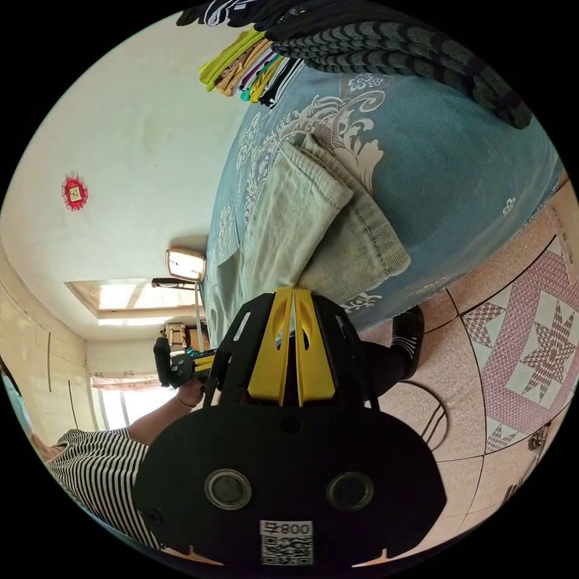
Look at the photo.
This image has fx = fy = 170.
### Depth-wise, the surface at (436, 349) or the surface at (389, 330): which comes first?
surface at (436, 349)

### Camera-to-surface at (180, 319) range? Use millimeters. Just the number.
2325

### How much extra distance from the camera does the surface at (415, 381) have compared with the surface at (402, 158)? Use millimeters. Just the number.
439

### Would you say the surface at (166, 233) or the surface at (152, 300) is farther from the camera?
surface at (152, 300)

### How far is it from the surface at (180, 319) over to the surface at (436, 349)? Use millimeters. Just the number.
2955

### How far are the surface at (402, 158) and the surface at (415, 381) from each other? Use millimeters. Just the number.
769

